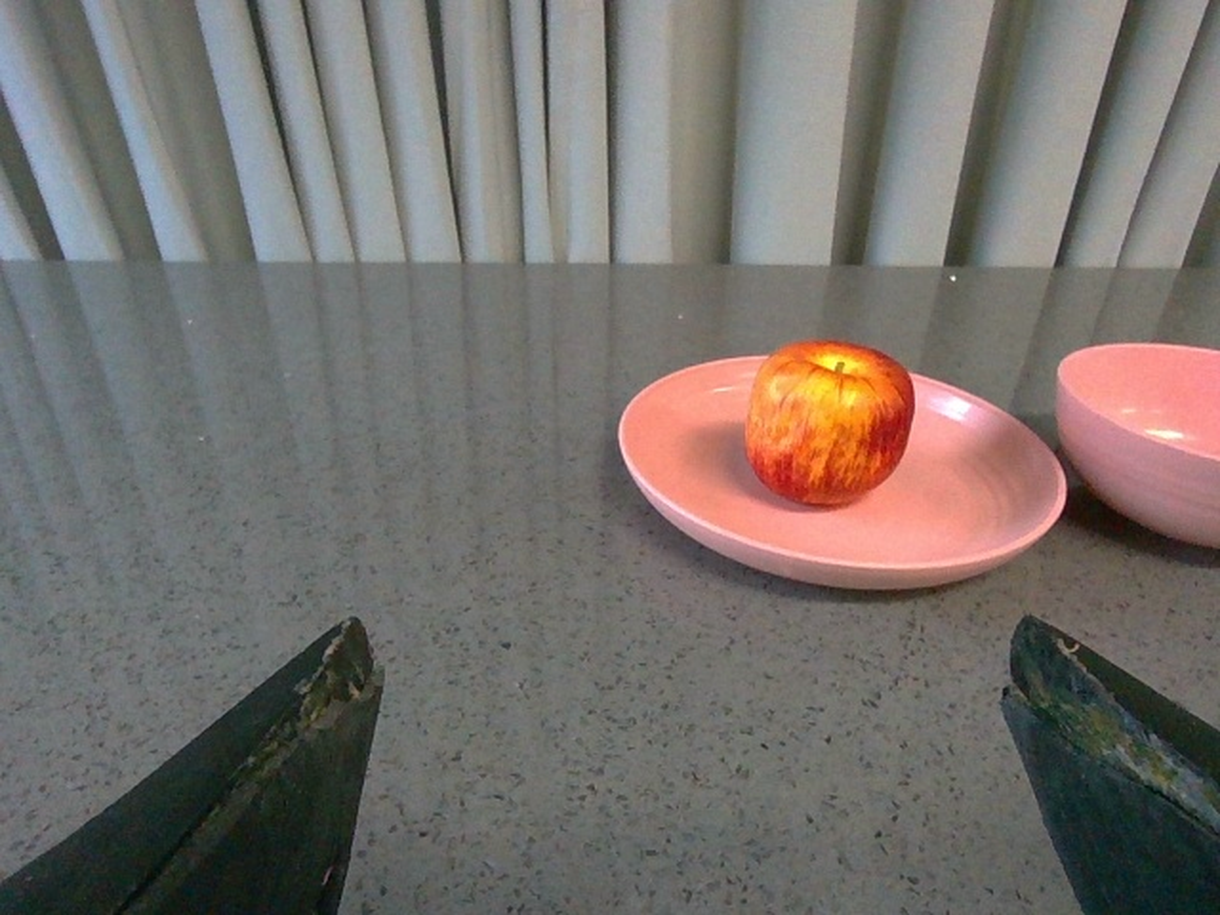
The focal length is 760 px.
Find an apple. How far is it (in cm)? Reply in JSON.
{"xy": [828, 418], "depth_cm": 30.2}
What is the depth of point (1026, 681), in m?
0.094
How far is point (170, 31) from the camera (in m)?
0.626
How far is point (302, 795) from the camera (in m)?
0.080
